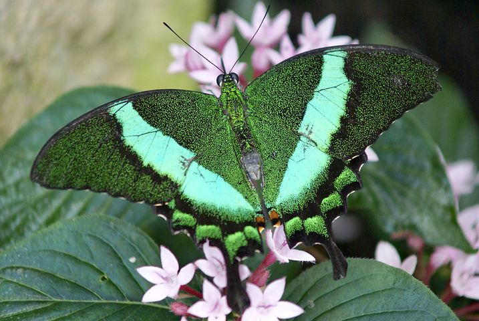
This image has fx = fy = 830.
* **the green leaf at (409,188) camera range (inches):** 7.8
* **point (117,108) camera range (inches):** 6.4
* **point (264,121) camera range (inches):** 6.8
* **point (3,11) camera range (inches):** 8.1
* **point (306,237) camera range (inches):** 6.3
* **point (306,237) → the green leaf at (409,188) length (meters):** 0.049
